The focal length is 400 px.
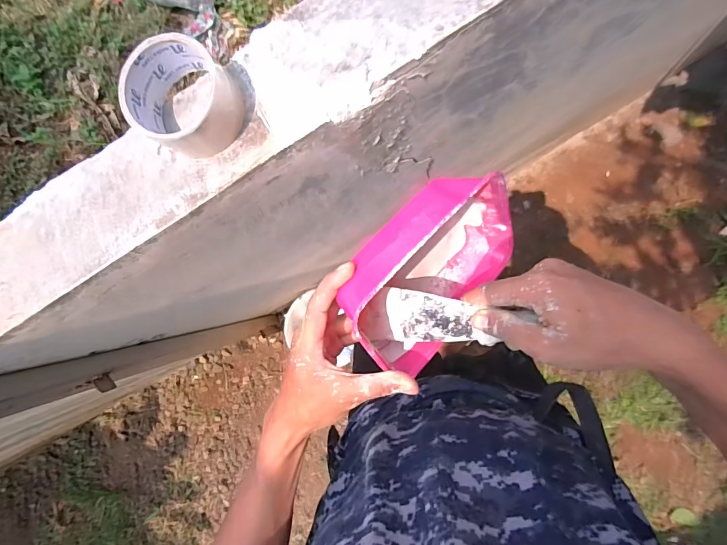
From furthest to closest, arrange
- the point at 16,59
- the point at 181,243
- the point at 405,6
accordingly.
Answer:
the point at 16,59
the point at 181,243
the point at 405,6

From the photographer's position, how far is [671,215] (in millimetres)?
1176

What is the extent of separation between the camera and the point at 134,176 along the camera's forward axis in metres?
0.372

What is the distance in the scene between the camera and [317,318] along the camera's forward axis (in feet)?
0.990

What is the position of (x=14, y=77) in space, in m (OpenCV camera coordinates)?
(-1.252, -0.699, 1.417)

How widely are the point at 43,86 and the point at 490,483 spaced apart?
1891 mm

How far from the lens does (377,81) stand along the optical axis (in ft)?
1.116

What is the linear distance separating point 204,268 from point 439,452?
358 millimetres

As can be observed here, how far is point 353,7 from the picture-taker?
0.342 meters

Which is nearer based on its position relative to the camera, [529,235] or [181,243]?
[181,243]

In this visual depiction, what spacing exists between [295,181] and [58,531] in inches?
67.57

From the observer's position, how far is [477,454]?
0.322 meters

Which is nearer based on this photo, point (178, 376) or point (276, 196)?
point (276, 196)

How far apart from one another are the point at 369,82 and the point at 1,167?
5.729ft

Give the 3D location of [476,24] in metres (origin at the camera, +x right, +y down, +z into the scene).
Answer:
(0.094, -0.208, 0.335)

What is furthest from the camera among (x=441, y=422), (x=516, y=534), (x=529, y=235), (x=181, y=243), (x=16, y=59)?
(x=16, y=59)

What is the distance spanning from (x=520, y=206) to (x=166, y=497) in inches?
59.01

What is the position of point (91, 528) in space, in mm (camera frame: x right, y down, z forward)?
(-929, 874, 1357)

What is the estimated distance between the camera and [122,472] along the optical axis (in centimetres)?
139.7

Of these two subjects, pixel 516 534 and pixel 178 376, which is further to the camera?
pixel 178 376

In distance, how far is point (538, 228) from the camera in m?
1.241

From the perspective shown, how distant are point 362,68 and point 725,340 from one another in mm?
1379

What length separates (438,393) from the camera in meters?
0.470
